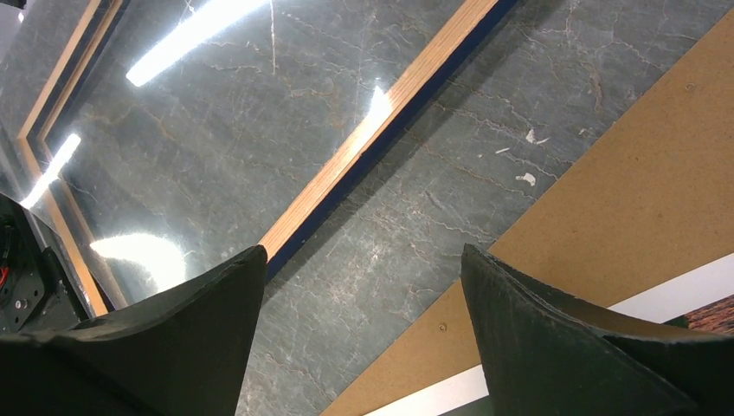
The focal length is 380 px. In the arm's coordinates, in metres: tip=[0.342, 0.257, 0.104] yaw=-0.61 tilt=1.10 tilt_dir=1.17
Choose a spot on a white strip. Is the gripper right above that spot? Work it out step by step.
White strip: at (689, 292)
Where the gripper would land: (420, 260)
Gap right in the image ~ 0.132 m
Gap up in the image ~ -0.018 m
Image right, in the arm's axes = (cos(yaw), sin(yaw)) = (cos(-0.61), sin(-0.61)) = (0.820, -0.573)
Image up, in the arm's axes = (-sin(yaw), cos(yaw)) = (0.573, 0.820)
Move = gap right * image right + gap up * image up = 0.132 * (0.820, -0.573) + (-0.018) * (0.573, 0.820) = (0.098, -0.090) m
New position = tip + move = (0.342, 0.257) + (0.098, -0.090) = (0.440, 0.167) m
Length of the move = sqrt(0.098**2 + (-0.090)**2) = 0.133 m
Lined up (within 0.02 m)? 0.133 >= 0.02, so no
